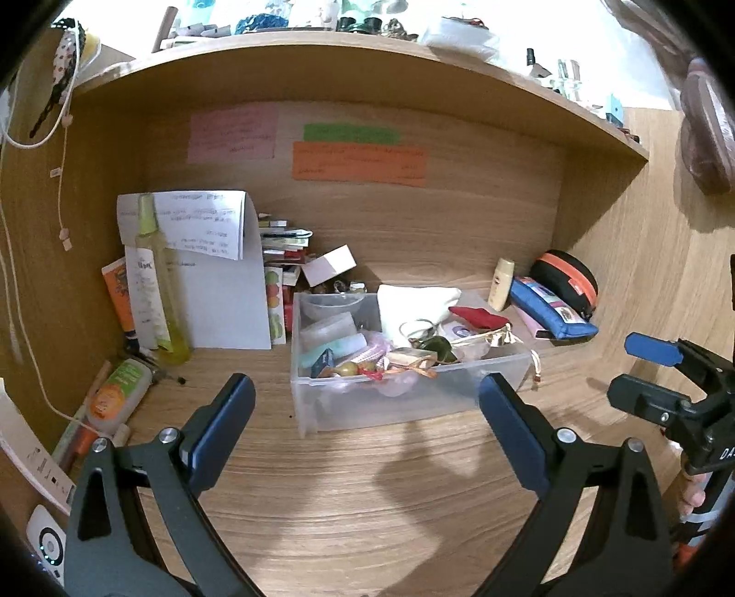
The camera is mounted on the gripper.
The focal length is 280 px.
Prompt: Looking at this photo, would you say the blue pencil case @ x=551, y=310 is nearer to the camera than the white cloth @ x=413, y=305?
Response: nope

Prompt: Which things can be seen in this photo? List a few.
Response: Plastic bin, bottles, papers, pouches, sticky notes, gripper jaws

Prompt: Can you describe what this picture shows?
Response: A wooden desk nook with a shelf above holds a bin of small odds and ends, along with bottles, papers and pouches, with black and blue gripper jaws in the foreground.

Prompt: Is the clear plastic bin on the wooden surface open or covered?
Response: Open

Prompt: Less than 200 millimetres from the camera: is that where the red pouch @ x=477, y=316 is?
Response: nope

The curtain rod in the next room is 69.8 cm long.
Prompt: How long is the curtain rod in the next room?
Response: The curtain rod in the next room is 69.8 cm long.

